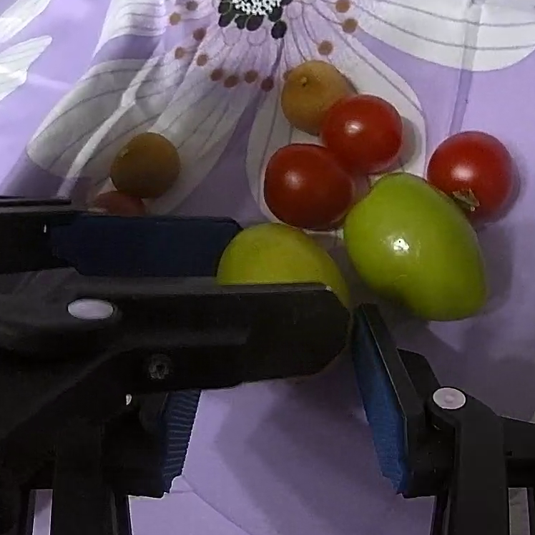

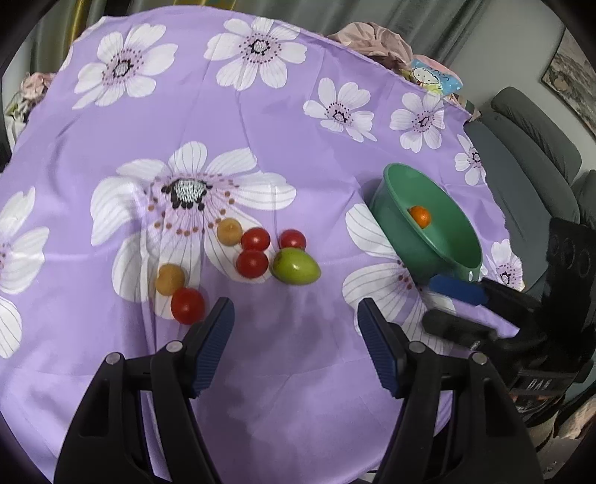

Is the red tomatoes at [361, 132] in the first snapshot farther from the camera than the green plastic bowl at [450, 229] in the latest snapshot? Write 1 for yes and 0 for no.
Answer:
0
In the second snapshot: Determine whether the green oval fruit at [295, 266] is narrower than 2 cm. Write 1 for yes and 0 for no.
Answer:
0
